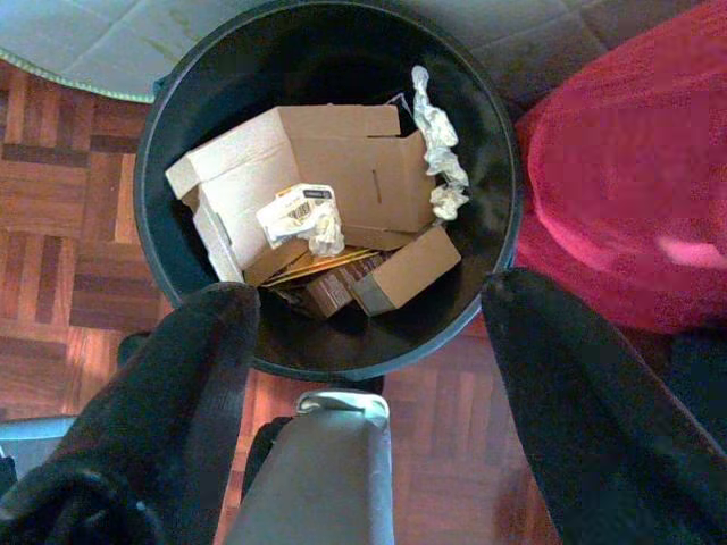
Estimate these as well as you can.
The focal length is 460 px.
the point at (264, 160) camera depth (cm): 45.3
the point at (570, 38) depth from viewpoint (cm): 37.4
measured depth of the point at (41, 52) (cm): 51.3
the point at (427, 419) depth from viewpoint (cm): 63.9
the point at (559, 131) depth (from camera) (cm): 29.2
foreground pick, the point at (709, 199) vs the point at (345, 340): point at (709, 199)
